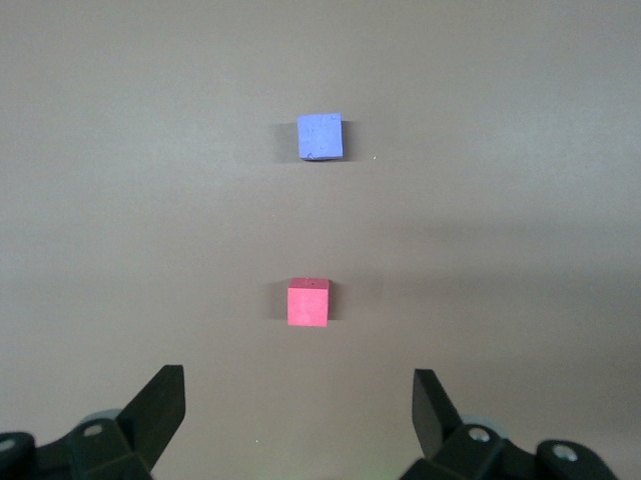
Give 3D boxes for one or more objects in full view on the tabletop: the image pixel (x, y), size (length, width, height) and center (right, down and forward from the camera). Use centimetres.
1. pink cube: [307, 298]; [6.6, 6.0, 5.6]; [-1.7, 9.3, 61.2] cm

